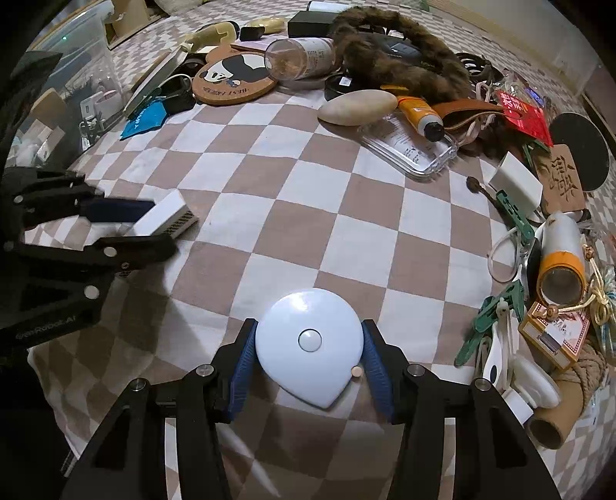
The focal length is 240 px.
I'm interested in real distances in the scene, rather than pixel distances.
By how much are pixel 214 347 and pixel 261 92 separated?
0.204 metres

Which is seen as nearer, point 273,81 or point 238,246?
point 238,246

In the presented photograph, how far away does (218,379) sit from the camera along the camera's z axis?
73 millimetres

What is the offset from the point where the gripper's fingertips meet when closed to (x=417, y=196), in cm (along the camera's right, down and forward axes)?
(6.6, -7.9, 0.5)

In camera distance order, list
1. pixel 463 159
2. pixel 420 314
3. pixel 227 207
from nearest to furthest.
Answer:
pixel 420 314 → pixel 227 207 → pixel 463 159

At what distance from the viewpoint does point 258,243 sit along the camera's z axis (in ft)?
0.402

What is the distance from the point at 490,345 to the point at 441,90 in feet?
0.679

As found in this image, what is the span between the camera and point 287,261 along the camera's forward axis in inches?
4.69

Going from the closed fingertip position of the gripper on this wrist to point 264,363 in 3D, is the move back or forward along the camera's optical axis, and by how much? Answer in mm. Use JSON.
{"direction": "back", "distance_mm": 30}

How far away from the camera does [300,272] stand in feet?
0.384

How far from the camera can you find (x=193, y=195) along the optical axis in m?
0.134

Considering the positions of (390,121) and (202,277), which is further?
(390,121)

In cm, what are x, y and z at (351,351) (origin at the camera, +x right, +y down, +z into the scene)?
(1.9, 3.9, 10.0)

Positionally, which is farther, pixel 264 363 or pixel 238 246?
pixel 238 246

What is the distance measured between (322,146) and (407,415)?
15.7 centimetres

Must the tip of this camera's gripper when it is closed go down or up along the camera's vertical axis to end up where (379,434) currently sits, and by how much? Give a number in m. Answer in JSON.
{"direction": "down", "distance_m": 0.045}

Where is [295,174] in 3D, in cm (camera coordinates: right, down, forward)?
(-0.9, -5.6, 13.9)

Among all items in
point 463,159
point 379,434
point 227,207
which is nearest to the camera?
point 379,434

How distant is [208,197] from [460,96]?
0.230 meters

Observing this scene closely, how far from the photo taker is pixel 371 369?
9.0 centimetres

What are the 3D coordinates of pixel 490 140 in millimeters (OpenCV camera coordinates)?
(172, -118, 154)

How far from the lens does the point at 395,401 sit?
65mm

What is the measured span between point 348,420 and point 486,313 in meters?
0.093

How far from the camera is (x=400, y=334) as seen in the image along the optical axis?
10.7 centimetres

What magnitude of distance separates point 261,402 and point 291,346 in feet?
0.105

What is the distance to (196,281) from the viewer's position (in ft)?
0.379

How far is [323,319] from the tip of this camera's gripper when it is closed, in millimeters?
27
